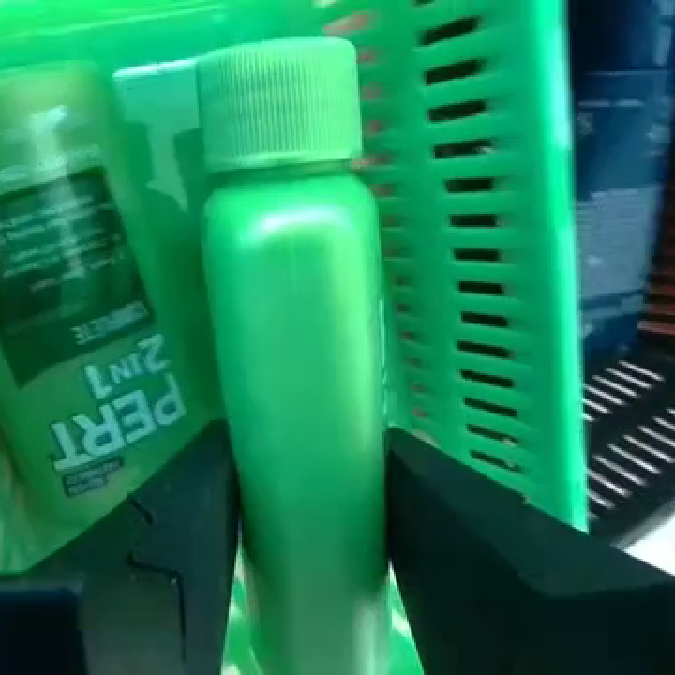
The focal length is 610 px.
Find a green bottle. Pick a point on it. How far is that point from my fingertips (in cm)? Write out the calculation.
Where the fingertips would meet: pixel (308, 450), depth ≈ 11.0 cm
Green bottle: pixel (291, 246), depth ≈ 7.8 cm
Ahead = object depth - fingertip depth = 7.8 - 11.0 = -3.2 cm
Right of the fingertips ≈ -0.5 cm
Down from the fingertips ≈ -3.1 cm
Total distance = √(ahead² + right² + down²) = √((-3.2)² + (-0.5)² + (-3.1)²) = 4.5 cm
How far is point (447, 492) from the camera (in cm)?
7.8
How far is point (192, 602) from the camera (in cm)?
6.5
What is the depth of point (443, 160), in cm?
12.9
